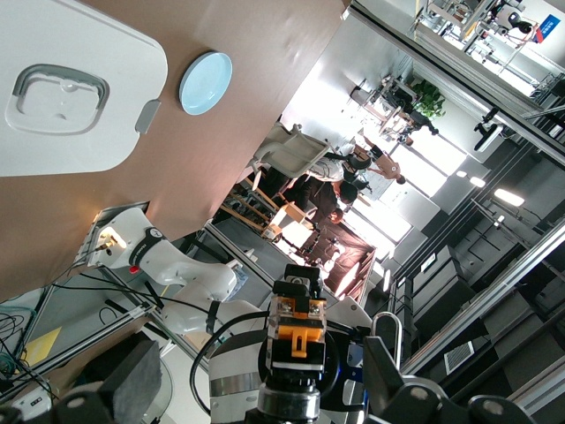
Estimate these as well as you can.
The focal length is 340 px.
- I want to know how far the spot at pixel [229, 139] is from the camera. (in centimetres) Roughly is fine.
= 129
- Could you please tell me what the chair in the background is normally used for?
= It is normally used for sitting on.
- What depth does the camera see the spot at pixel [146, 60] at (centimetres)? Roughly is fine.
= 50
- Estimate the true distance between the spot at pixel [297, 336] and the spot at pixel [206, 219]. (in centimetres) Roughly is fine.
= 153
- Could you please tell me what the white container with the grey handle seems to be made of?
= Plastic
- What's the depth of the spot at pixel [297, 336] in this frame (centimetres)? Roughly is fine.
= 20
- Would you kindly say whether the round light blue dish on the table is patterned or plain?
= Plain, with no pattern
